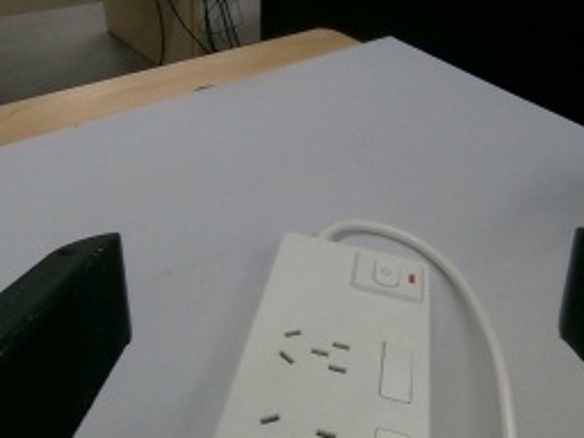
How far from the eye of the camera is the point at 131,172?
348 millimetres

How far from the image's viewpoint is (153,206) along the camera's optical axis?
0.325m

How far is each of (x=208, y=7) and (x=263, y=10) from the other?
207mm

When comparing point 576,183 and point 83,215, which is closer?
point 83,215

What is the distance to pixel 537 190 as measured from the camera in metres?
0.388

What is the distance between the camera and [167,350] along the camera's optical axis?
24.5 cm

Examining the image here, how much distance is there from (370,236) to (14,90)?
1.600 metres

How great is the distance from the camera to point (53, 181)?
332 mm

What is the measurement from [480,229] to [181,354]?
0.718ft

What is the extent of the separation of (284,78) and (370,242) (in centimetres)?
23.2

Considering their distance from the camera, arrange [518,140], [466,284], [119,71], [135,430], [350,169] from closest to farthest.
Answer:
[135,430], [466,284], [350,169], [518,140], [119,71]

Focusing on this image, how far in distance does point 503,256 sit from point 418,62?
0.305 meters

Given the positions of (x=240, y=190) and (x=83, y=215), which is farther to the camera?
(x=240, y=190)

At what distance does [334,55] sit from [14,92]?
4.544 feet

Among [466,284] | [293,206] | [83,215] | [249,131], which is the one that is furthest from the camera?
[249,131]

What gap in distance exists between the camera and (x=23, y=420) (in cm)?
6.7

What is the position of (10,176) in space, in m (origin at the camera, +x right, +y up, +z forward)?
(-0.189, 0.028, 0.331)

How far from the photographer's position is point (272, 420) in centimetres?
19.8

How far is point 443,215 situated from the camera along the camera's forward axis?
1.150ft

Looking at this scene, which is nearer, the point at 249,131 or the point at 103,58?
the point at 249,131

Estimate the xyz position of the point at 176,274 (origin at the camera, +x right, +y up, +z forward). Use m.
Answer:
(-0.066, -0.032, 0.282)

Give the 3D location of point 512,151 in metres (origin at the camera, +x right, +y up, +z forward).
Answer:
(0.191, 0.058, 0.429)

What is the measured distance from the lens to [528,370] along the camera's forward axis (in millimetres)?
259
